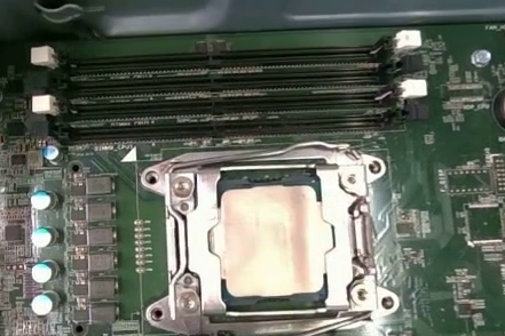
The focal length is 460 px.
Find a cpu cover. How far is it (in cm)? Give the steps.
Location: (191, 242)
Edges: (166, 245), (370, 228)
Size in pixels = sqrt((370 - 166)^2 + (245 - 228)^2) = 205 px
Physical size: about 8.3 cm
Distance = focal length * physical size / size in pixels = 460 * 8.3 / 205 = 18.6 cm
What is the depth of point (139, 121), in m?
0.193
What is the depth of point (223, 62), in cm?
19.2
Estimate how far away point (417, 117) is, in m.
0.177
